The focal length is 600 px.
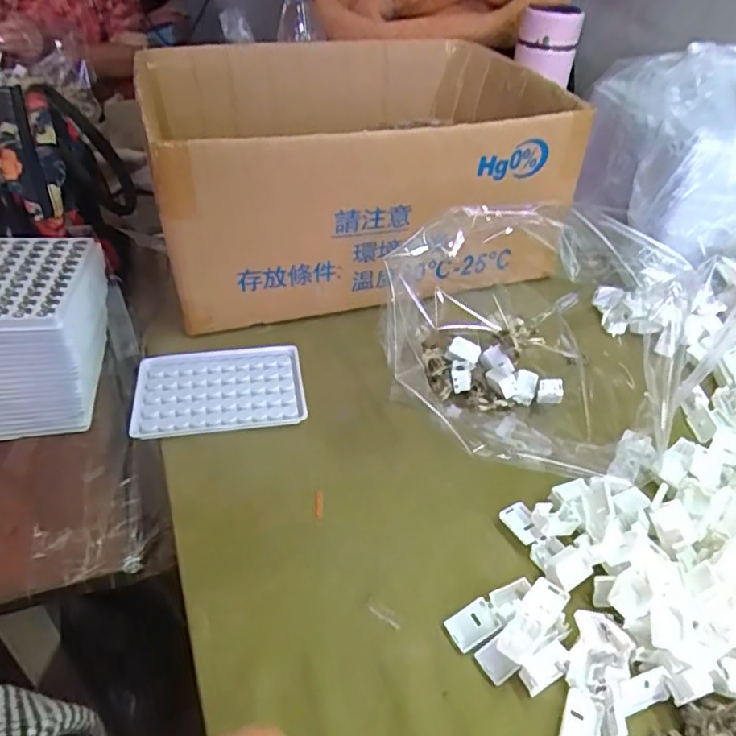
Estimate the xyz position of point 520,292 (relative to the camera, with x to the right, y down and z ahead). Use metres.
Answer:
(0.159, -0.079, 0.629)

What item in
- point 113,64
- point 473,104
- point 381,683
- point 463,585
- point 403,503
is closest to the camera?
point 381,683

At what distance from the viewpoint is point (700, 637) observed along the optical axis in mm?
319

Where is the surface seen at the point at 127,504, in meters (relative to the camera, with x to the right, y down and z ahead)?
(-0.178, 0.101, 0.446)

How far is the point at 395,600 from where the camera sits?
13.97 inches

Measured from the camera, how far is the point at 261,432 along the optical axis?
0.457 m

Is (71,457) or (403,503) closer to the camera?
(403,503)

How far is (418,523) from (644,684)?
154 mm

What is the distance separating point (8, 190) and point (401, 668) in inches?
19.48

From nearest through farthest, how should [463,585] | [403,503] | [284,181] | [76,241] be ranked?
1. [463,585]
2. [403,503]
3. [284,181]
4. [76,241]

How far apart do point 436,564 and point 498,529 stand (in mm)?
50

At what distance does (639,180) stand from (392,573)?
1.411ft

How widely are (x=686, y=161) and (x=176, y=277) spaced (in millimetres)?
448

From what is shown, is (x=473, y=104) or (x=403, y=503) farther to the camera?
(x=473, y=104)

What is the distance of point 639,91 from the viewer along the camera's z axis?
0.597m

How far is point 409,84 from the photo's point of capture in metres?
0.762

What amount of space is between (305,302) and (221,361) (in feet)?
0.318

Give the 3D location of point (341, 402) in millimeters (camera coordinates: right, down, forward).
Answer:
(-22, 28, 486)

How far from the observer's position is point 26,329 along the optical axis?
0.431 metres

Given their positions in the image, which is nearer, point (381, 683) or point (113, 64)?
point (381, 683)

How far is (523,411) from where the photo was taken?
495 millimetres

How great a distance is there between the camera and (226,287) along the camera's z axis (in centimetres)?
51.4

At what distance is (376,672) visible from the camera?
0.322 m
